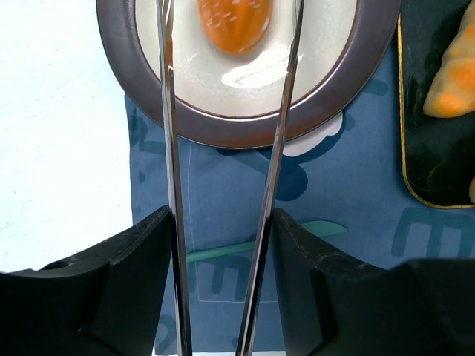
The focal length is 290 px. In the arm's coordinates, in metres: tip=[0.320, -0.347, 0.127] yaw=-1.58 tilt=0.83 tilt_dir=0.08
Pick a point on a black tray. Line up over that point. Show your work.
Black tray: at (438, 146)
Where the gripper would land: (238, 193)
Gap right in the picture ≈ 0.157 m
Gap up in the picture ≈ 0.039 m
Picture right, in the arm's axes = (cos(yaw), sin(yaw)) = (cos(-1.58), sin(-1.58)) = (-0.009, -1.000)
Picture up, in the arm's axes = (-sin(yaw), cos(yaw)) = (1.000, -0.009)
Move = gap right × picture right + gap up × picture up = 0.157 × (-0.009, -1.000) + 0.039 × (1.000, -0.009) = (0.038, -0.157) m
New position = tip + move = (0.320, -0.347) + (0.038, -0.157) = (0.358, -0.504) m
Length of the move = √(0.038² + (-0.157)²) = 0.162 m
Lined up to begin with (within 0.02 m)? 0.162 ≥ 0.02, so no
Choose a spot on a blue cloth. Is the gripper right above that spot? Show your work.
Blue cloth: at (346, 183)
Where the gripper would land: (238, 193)
Gap right in the picture ≈ 0.089 m
Gap up in the picture ≈ 0.010 m
Picture right, in the arm's axes = (cos(yaw), sin(yaw)) = (cos(-1.58), sin(-1.58)) = (-0.009, -1.000)
Picture up, in the arm's axes = (-sin(yaw), cos(yaw)) = (1.000, -0.009)
Move = gap right × picture right + gap up × picture up = 0.089 × (-0.009, -1.000) + 0.010 × (1.000, -0.009) = (0.009, -0.089) m
New position = tip + move = (0.320, -0.347) + (0.009, -0.089) = (0.329, -0.436) m
Length of the move = √(0.009² + (-0.089)²) = 0.089 m
Lined up (within 0.02 m)? 0.089 ≥ 0.02, so no
